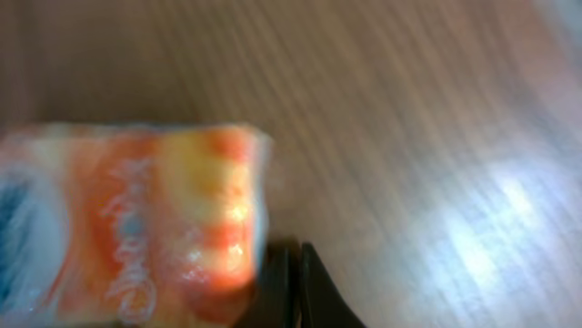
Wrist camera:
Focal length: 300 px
> I want to know how far the blurred orange wrapper at (155, 219) is from the camera. Report lengths in cm. Tell me briefly.
Estimated at 8.8 cm.
> Pixel (518, 276) is how far from the camera, in cm? Tell me briefly.
Pixel (518, 276) sits about 9.5 cm away.
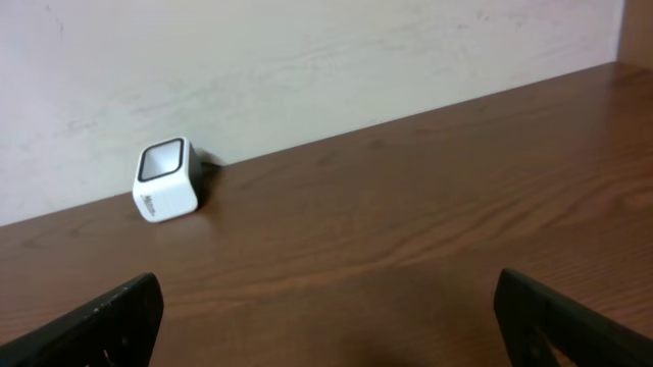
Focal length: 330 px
> I want to know how far the scanner at (165, 180) is from the camera. Report lengths in cm. Tell me briefly.
Estimated at 47.5 cm.
> Pixel (461, 300) is how far from the camera, in cm? Tell me briefly.
Pixel (461, 300) sits about 26.6 cm away.
